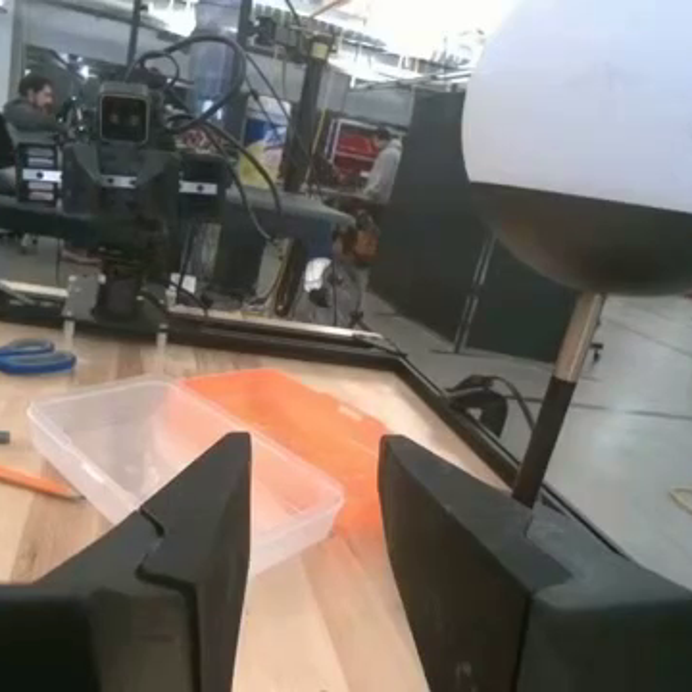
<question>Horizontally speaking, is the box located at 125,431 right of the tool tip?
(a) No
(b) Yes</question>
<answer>a</answer>
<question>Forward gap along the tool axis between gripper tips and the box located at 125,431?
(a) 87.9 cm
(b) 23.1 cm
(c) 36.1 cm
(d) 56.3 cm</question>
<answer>c</answer>
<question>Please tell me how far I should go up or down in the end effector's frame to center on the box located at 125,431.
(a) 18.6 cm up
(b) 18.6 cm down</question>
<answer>b</answer>
